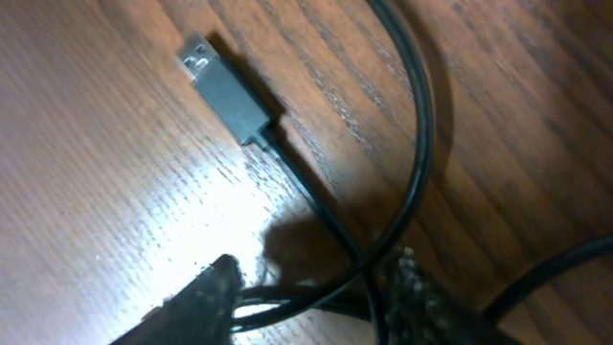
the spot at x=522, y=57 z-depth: 8.6 centimetres
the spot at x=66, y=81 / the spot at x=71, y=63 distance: 0.7 centimetres
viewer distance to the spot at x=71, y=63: 12.0 centimetres
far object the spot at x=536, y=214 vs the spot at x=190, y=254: The spot at x=190, y=254
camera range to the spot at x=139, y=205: 11.8 centimetres
